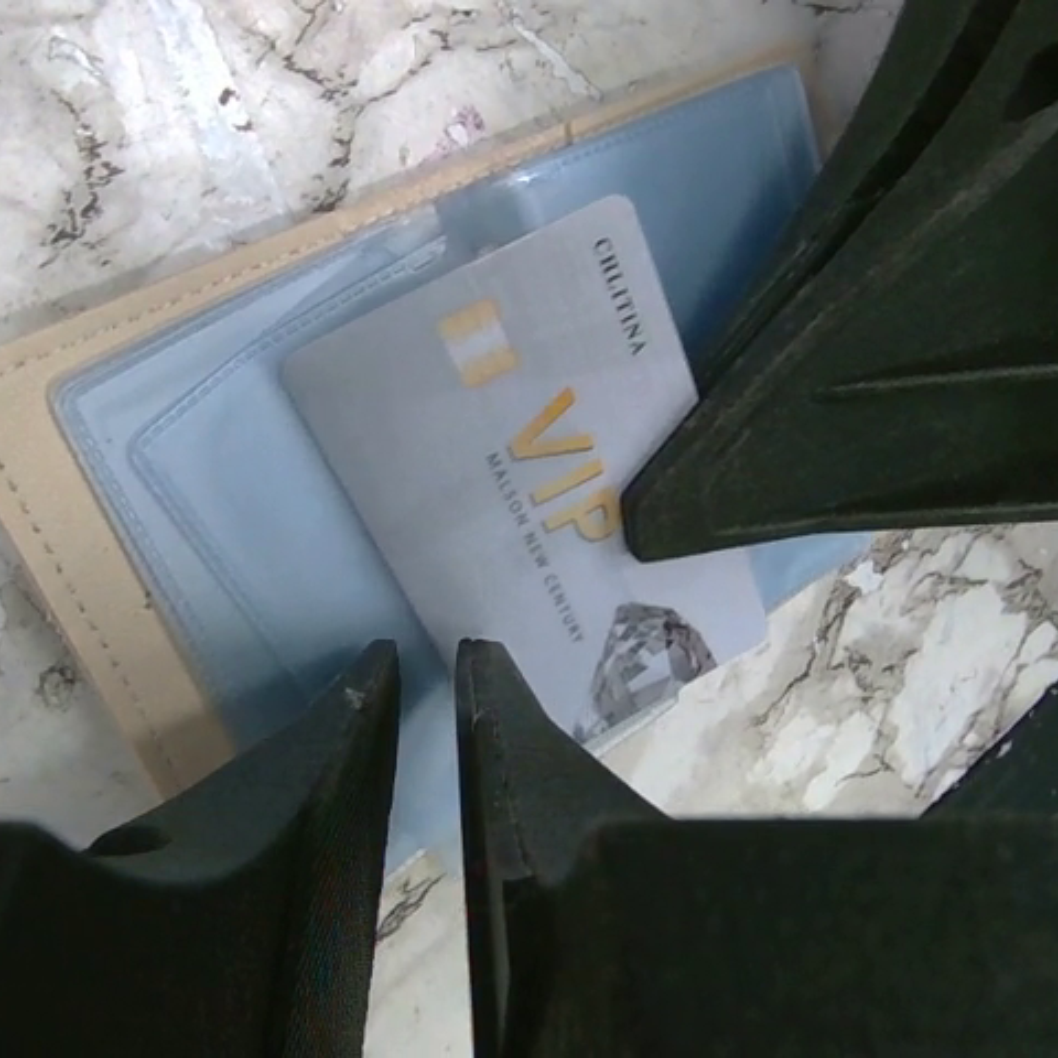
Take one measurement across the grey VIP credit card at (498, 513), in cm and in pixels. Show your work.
Physical size ≈ 5.0 cm
Edge pixels: (390, 568), (674, 426)
Apparent size = √((674 − 390)² + (568 − 426)²) = 318 px
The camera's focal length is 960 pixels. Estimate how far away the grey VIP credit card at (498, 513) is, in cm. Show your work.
Depth = focal length × physical size / apparent size = 960 × 5.0 / 318 = 15.1 cm
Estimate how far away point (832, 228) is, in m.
0.140
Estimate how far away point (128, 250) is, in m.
0.127
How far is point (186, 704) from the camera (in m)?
0.134
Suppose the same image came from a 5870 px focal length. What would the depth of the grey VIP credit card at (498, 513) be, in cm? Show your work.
Depth = focal length × physical size / apparent size = 5870 × 5.0 / 318 = 92.3 cm
